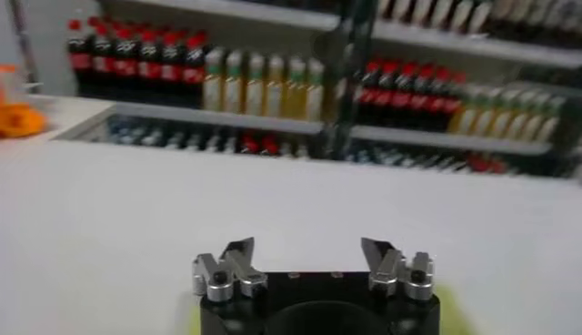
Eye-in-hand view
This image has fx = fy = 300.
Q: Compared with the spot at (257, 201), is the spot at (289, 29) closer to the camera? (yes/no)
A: no
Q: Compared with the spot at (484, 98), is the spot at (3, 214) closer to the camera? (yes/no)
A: yes
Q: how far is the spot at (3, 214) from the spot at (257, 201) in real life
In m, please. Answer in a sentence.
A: The spot at (257, 201) and the spot at (3, 214) sit about 0.32m from each other.
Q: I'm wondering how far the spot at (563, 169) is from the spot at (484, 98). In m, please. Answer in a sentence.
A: The spot at (484, 98) and the spot at (563, 169) are 0.47m apart.
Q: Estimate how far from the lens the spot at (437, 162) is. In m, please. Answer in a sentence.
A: The spot at (437, 162) lies at roughly 1.35m from the camera.
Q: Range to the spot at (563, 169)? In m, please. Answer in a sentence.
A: The spot at (563, 169) lies at roughly 1.23m from the camera.
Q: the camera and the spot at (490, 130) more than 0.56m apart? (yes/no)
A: yes
